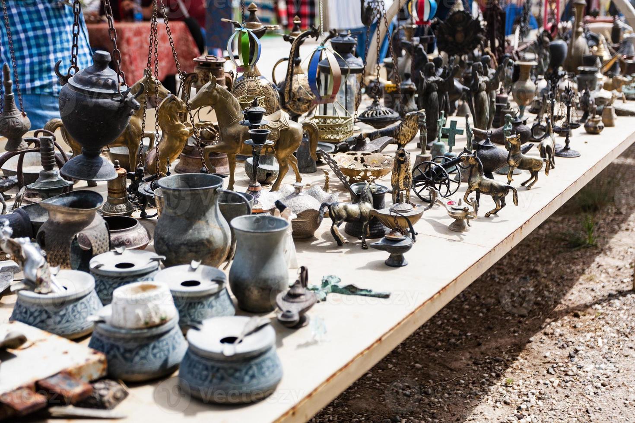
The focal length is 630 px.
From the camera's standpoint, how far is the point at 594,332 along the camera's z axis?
12.0 feet

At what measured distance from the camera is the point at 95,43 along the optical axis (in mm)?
5445

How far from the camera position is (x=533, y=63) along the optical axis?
13.8 feet

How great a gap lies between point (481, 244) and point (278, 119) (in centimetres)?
109

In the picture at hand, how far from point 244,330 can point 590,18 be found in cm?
840

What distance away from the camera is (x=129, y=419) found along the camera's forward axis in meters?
1.35

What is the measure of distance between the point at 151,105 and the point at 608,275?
11.1 ft

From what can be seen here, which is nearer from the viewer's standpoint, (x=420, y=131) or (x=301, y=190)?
(x=301, y=190)

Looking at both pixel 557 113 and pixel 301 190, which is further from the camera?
pixel 557 113

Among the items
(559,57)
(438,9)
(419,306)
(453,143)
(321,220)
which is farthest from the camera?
(438,9)

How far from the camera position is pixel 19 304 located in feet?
5.29

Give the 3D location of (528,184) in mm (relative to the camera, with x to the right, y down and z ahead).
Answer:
(1041, -131, 3088)

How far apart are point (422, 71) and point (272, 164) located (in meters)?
1.39

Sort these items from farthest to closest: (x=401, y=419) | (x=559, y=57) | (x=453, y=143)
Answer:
(x=559, y=57) > (x=453, y=143) > (x=401, y=419)

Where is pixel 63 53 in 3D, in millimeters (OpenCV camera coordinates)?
(-1764, -1096, 4352)

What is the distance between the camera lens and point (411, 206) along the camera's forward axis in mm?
2381

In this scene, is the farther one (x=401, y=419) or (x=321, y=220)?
(x=401, y=419)

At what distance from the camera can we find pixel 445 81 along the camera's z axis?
162 inches

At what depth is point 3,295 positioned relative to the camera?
74.5 inches

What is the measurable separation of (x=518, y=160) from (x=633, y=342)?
4.60ft

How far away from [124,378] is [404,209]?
124 cm

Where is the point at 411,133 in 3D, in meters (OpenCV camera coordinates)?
(0.51, -0.43, 3.41)

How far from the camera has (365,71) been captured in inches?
229
